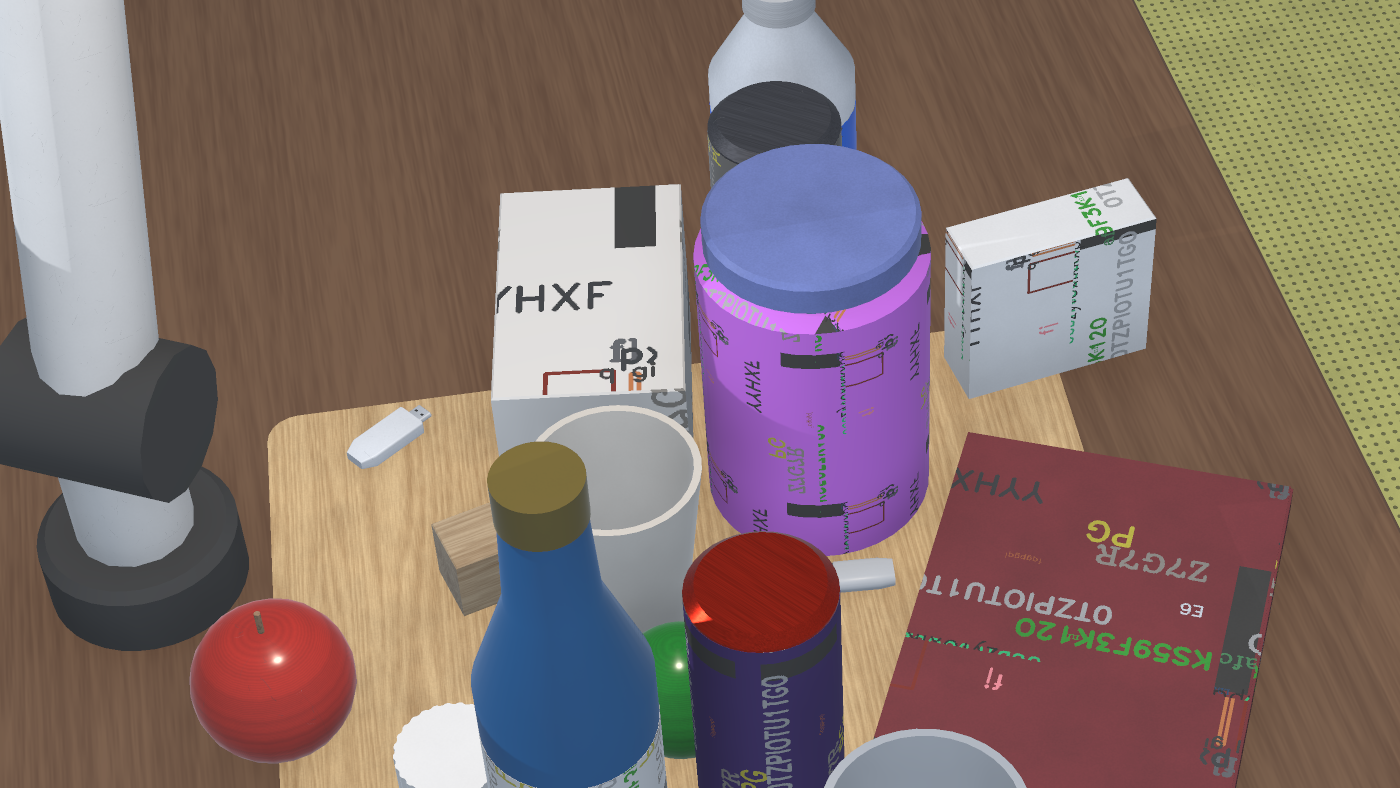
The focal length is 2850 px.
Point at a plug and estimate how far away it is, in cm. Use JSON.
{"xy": [387, 437], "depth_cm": 118.6}
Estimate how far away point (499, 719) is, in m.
0.906
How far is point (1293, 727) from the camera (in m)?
1.065
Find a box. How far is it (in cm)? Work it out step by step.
Position in the image: (1048, 287)
Endpoints: (945, 316), (1152, 260)
Size in the image = √((1152 − 945)² + (316 − 260)²) = 214 px
True size ≈ 8.8 cm
Depth = focal length × true size / size in the image = 2850 × 8.8 / 214 = 117.2 cm
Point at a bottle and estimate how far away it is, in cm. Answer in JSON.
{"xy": [560, 643], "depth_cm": 88.5}
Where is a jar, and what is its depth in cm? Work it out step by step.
Position in the image: (815, 346)
Endpoints: (700, 350), (929, 350)
Size in the image = 929 − 700 = 229 px
True size ≈ 8.7 cm
Depth = focal length × true size / size in the image = 2850 × 8.7 / 229 = 108.3 cm
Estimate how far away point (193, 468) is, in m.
1.085
